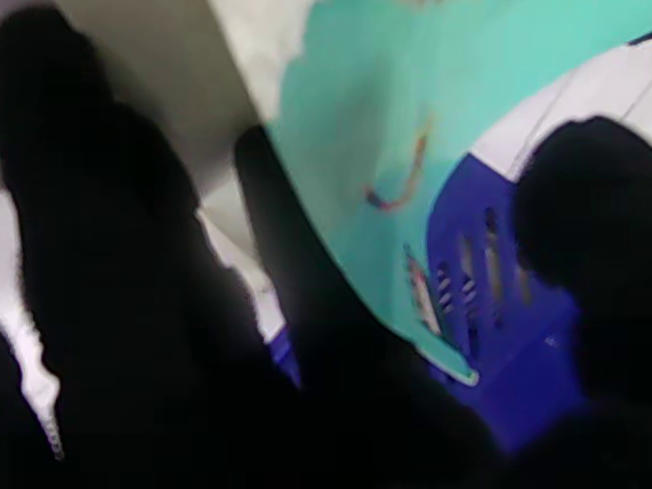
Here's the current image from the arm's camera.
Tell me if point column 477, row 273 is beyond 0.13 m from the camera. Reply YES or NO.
YES
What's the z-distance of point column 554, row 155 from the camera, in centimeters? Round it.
Close to 9 cm.
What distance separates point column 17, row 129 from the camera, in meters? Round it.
The depth is 0.09 m.
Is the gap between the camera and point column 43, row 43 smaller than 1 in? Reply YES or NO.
NO
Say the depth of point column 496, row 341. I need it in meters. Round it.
0.20 m.
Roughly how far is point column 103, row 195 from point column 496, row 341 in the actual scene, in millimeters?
Just about 145 mm.
